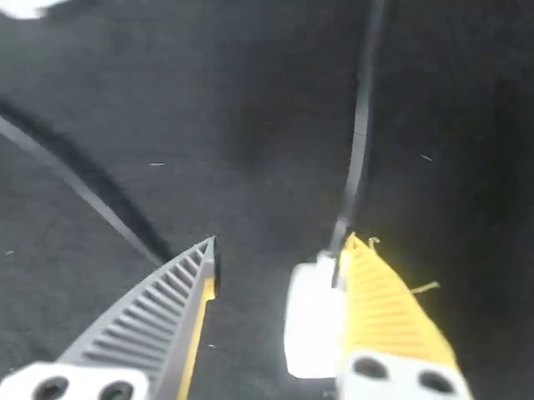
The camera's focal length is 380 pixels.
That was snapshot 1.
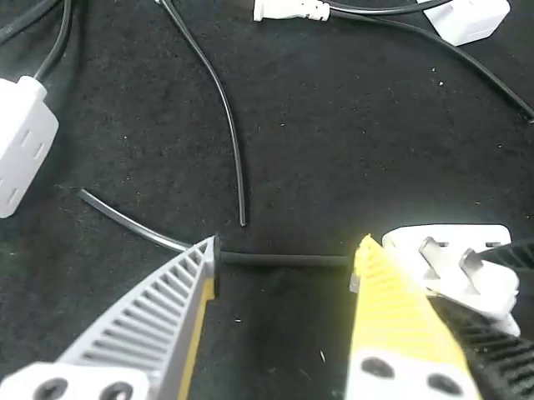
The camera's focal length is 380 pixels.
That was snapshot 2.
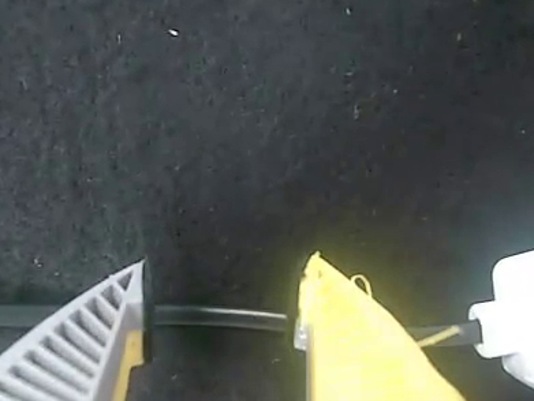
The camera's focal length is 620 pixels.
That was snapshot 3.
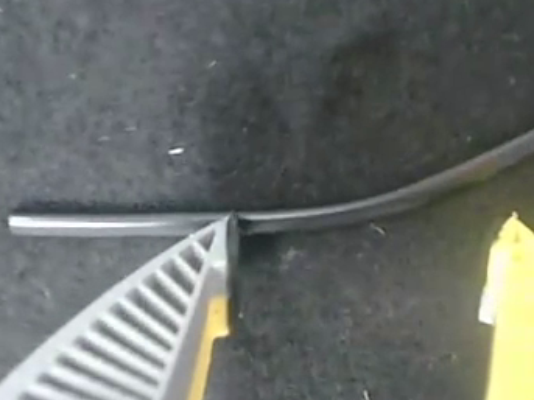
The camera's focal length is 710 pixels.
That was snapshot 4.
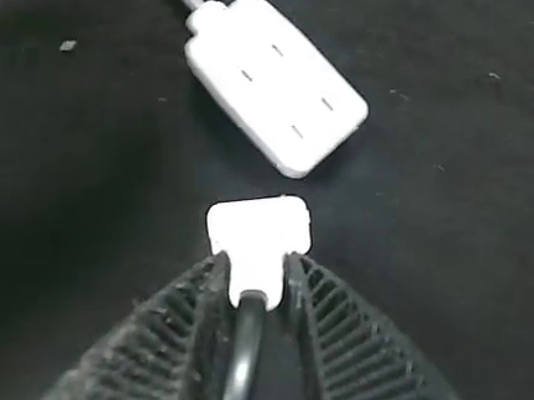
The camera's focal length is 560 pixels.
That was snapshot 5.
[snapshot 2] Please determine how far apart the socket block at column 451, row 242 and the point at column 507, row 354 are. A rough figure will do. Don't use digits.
Six centimetres

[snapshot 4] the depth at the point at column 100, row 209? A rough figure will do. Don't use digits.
Twelve centimetres

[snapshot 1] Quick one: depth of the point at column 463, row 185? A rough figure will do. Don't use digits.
Fifteen centimetres

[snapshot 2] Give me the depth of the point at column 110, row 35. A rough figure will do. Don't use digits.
Nineteen centimetres

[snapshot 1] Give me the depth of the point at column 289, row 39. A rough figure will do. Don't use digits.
Twelve centimetres

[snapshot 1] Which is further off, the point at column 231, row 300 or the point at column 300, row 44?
The point at column 231, row 300

